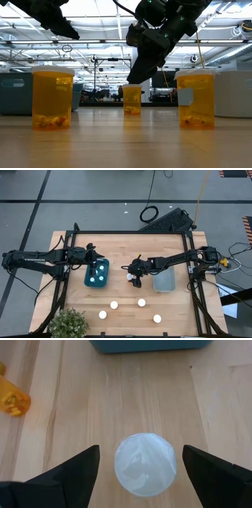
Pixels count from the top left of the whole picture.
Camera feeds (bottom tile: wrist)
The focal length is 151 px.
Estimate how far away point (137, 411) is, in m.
0.190
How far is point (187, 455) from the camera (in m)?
0.098
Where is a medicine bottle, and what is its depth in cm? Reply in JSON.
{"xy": [145, 463], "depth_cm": 10.5}
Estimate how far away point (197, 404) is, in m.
0.182
